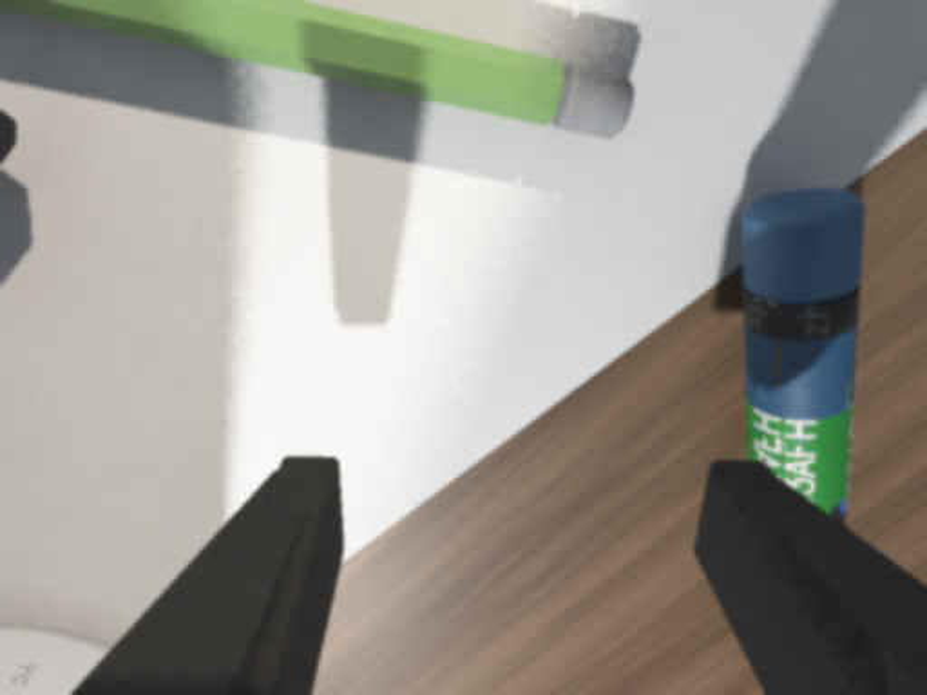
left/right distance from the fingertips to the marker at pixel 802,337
4 centimetres right to line up with the marker at pixel 802,337.
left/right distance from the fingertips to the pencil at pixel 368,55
2 centimetres left to line up with the pencil at pixel 368,55.
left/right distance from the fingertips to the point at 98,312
6 centimetres left to line up with the point at 98,312.
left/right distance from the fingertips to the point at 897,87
5 centimetres right to line up with the point at 897,87.
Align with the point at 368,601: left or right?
From what I can see, left.
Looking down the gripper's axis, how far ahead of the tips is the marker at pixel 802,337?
Roughly 1 centimetre ahead of the tips.
